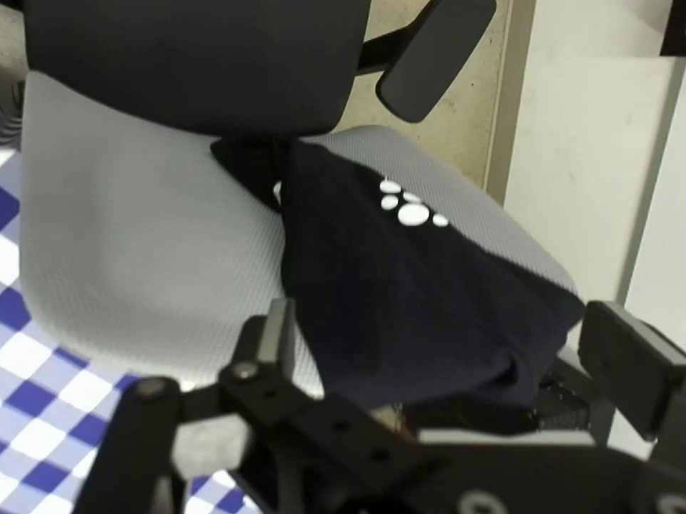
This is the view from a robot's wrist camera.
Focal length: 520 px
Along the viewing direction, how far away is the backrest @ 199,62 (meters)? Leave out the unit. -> 0.801
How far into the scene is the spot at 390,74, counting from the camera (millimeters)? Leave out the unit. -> 794
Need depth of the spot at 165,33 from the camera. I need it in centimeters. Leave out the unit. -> 77.4
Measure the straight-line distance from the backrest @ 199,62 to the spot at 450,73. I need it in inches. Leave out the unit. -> 15.5
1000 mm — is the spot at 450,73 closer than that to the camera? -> Yes.
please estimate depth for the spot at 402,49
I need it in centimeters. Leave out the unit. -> 80.1
